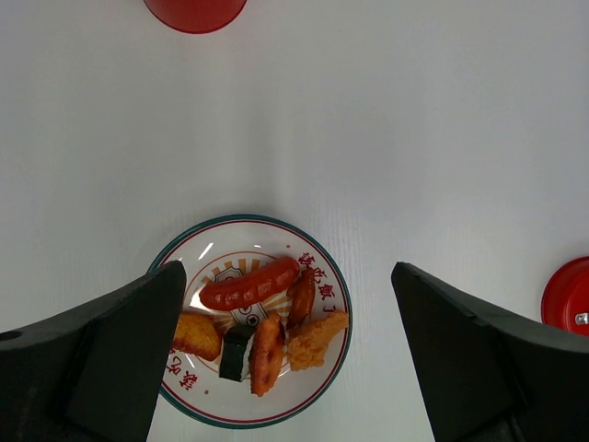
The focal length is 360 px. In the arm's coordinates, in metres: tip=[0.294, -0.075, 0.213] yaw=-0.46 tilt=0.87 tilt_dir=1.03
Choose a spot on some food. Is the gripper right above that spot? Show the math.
Food: pixel (248, 284)
Spot straight below the gripper: (274, 244)
Gap right in the image ~ -0.023 m
Gap up in the image ~ -0.035 m
Image right, in the arm's axes = (cos(yaw), sin(yaw)) = (cos(-0.46), sin(-0.46)) = (0.896, -0.444)
Image up, in the arm's axes = (-sin(yaw), cos(yaw)) = (0.444, 0.896)
Move = gap right * image right + gap up * image up = -0.023 * (0.896, -0.444) + (-0.035) * (0.444, 0.896) = (-0.036, -0.021) m
New position = tip + move = (0.294, -0.075) + (-0.036, -0.021) = (0.258, -0.096) m
Length of the move = sqrt((-0.036)**2 + (-0.021)**2) = 0.042 m
Lined up (within 0.02 m)? 0.042 >= 0.02, so no
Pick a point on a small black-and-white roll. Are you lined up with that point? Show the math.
Small black-and-white roll: pixel (236, 350)
Spot straight below the gripper: (274, 244)
Gap right in the image ~ -0.032 m
Gap up in the image ~ -0.088 m
Image right, in the arm's axes = (cos(yaw), sin(yaw)) = (cos(-0.46), sin(-0.46)) = (0.896, -0.444)
Image up, in the arm's axes = (-sin(yaw), cos(yaw)) = (0.444, 0.896)
Move = gap right * image right + gap up * image up = -0.032 * (0.896, -0.444) + (-0.088) * (0.444, 0.896) = (-0.068, -0.065) m
New position = tip + move = (0.294, -0.075) + (-0.068, -0.065) = (0.226, -0.140) m
Length of the move = sqrt((-0.068)**2 + (-0.065)**2) = 0.094 m
Lined up (within 0.02 m)? 0.094 >= 0.02, so no
